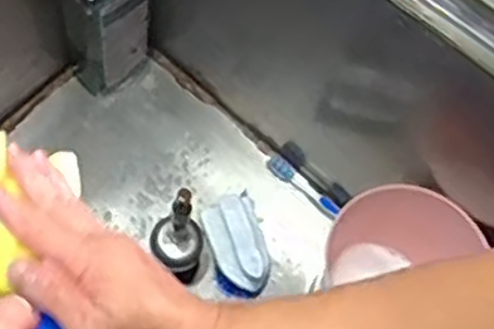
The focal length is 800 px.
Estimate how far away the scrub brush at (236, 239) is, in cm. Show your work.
Opposite edges: (225, 195), (252, 298)
True size parallel to the image plane ≈ 11.4 cm
Apparent size = √((252 - 225)² + (298 - 195)²) = 106 px
Distance = focal length × true size / apparent size = 800 × 11.4 / 106 = 86.0 cm
